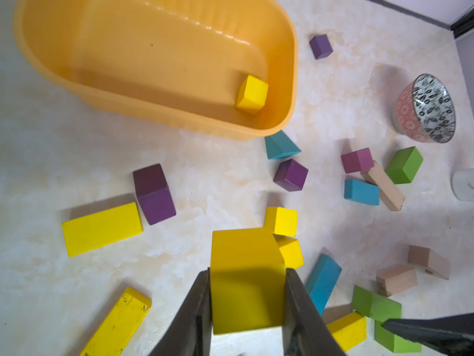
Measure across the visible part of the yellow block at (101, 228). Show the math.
True size ~ 2.9 cm
Edge pixels: (97, 212), (106, 244)
Size in pixels = sqrt((106 - 97)**2 + (244 - 212)**2) = 33 px
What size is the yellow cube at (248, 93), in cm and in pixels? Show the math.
True size ~ 3.5 cm
Edge pixels: (239, 89), (265, 101)
Size in pixels = sqrt((265 - 239)**2 + (101 - 89)**2) = 29 px
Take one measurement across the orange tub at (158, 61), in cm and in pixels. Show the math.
True size ~ 23.5 cm
Edge pixels: (37, 70), (296, 70)
Size in pixels = 296 - 37 = 259 px
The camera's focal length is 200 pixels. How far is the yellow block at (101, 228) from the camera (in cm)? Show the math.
Depth = focal length * true size / size in pixels = 200 * 2.9 / 33 = 17.6 cm
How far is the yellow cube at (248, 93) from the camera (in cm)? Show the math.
Depth = focal length * true size / size in pixels = 200 * 3.5 / 29 = 24.1 cm
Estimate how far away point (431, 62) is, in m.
0.480
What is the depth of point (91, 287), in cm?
18.9
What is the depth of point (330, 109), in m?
0.334
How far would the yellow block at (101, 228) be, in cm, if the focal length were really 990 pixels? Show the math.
Depth = focal length * true size / size in pixels = 990 * 2.9 / 33 = 87.0 cm
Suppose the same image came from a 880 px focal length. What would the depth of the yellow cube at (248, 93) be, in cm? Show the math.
Depth = focal length * true size / size in pixels = 880 * 3.5 / 29 = 106.2 cm
